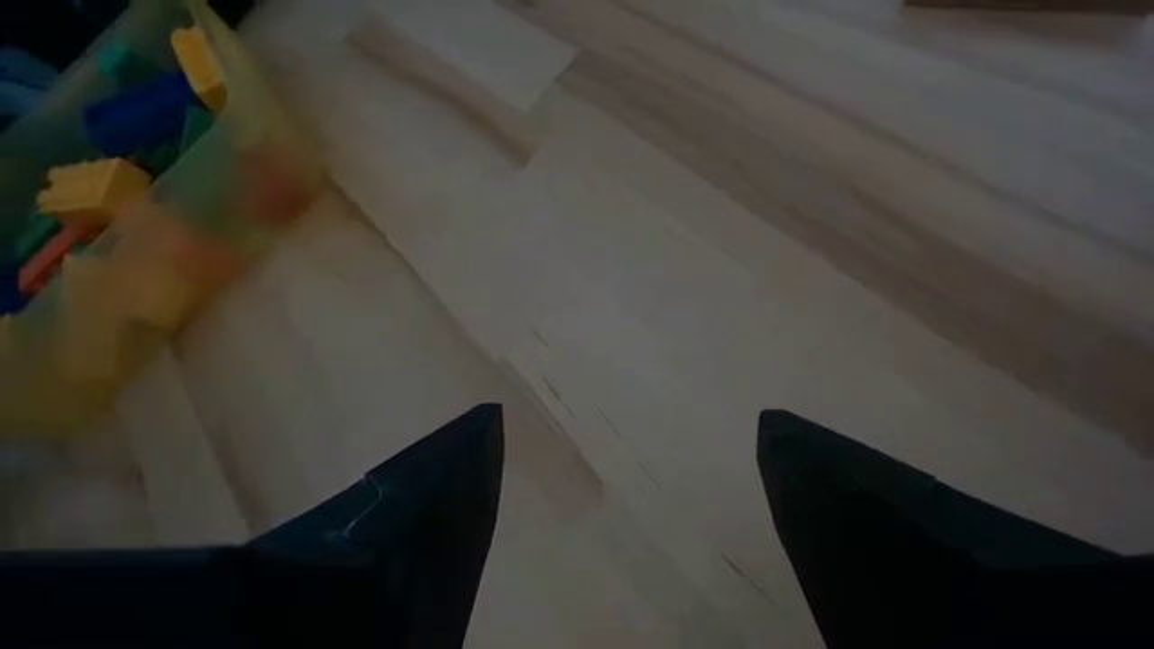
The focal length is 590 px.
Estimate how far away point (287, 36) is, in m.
0.414
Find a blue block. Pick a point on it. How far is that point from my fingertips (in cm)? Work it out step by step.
Where the fingertips would meet: at (639, 428), depth ~ 10.9 cm
Blue block: at (134, 119), depth ~ 33.6 cm
Forward = object depth - fingertip depth = 33.6 - 10.9 = 22.7 cm
Right of the fingertips ~ -27.0 cm
Down from the fingertips ~ -13.9 cm
Straight-line distance = sqrt(forward**2 + right**2 + down**2) = sqrt(22.7**2 + (-27.0)**2 + (-13.9)**2) = 37.9 cm
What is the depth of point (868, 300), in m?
0.194
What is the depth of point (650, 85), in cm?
26.3
